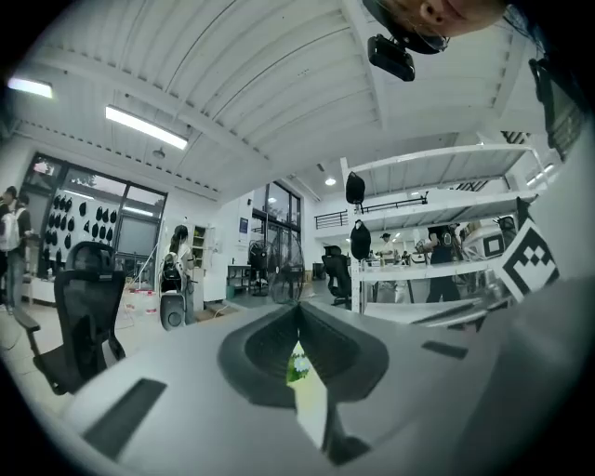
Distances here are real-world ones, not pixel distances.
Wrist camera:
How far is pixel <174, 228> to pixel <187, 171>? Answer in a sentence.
In the real scene, pixel <174, 228> and pixel <187, 171> are separated by 1.22 metres, point to point.
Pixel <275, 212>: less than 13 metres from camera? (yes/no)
Yes.
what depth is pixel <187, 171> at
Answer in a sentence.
Pixel <187, 171> lies at roughly 2.33 metres from the camera.
